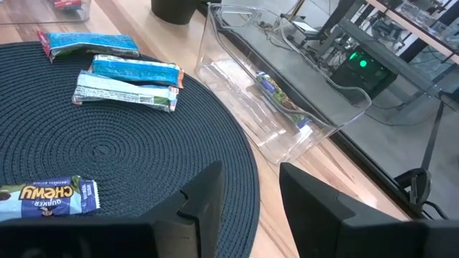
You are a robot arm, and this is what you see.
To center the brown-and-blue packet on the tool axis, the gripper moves 157 millimetres to the left and 59 millimetres down.
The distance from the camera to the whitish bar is 283 millimetres.
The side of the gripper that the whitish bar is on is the left.
